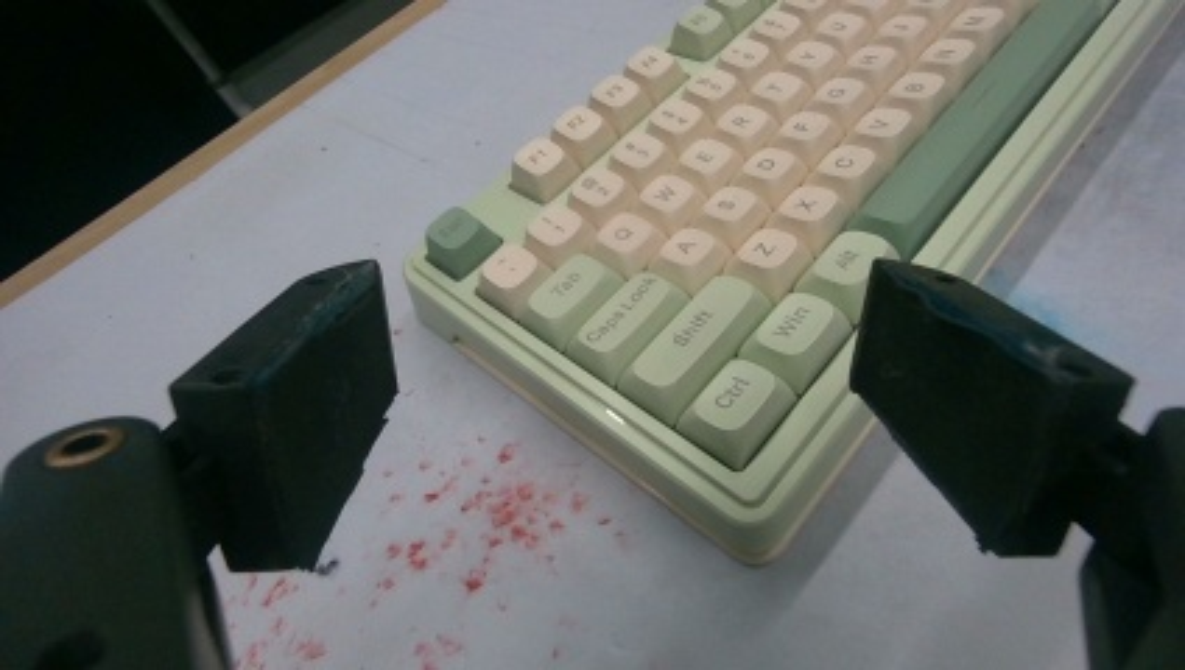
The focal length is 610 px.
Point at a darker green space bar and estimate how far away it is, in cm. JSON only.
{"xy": [904, 213], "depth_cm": 15.3}
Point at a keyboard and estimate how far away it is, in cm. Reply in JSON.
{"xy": [825, 135], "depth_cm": 17.7}
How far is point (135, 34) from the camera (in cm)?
128.4
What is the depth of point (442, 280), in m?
0.189
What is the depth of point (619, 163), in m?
0.189
